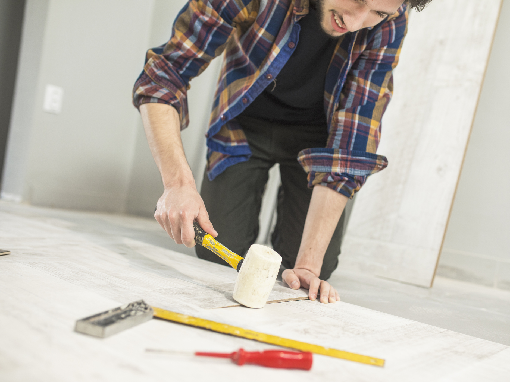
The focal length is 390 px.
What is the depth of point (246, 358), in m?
0.560
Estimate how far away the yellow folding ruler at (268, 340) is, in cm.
66.1
